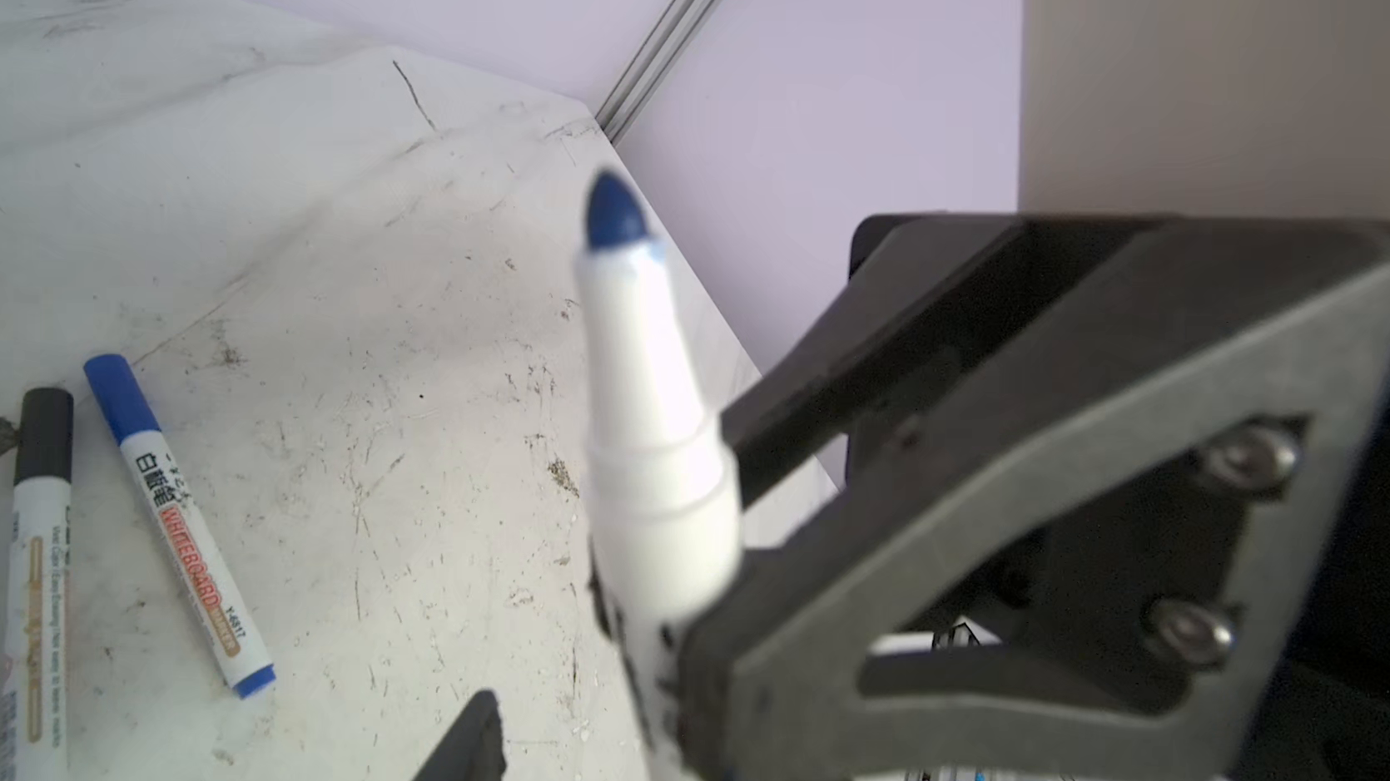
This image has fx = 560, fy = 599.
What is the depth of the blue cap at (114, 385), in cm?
22.4
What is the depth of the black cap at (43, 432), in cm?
20.4
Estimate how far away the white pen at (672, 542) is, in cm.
4.9
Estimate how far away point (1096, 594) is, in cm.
7.4
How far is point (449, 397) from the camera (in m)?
0.337
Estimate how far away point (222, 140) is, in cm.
32.1
